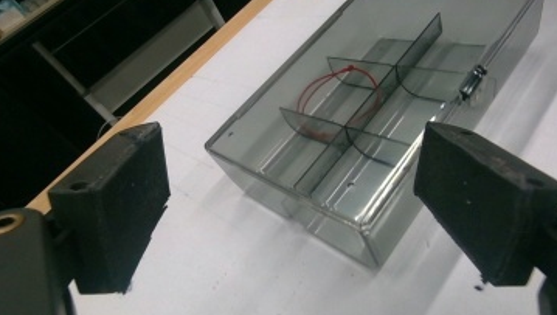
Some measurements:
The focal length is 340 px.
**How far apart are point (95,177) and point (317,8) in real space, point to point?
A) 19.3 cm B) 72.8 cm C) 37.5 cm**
C

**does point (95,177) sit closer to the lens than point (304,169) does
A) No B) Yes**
B

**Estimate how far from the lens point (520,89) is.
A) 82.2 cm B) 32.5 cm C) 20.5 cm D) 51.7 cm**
C

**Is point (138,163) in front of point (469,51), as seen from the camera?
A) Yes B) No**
A

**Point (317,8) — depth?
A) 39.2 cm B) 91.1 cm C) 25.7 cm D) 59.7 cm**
A

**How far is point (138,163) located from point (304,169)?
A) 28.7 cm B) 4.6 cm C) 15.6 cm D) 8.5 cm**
C

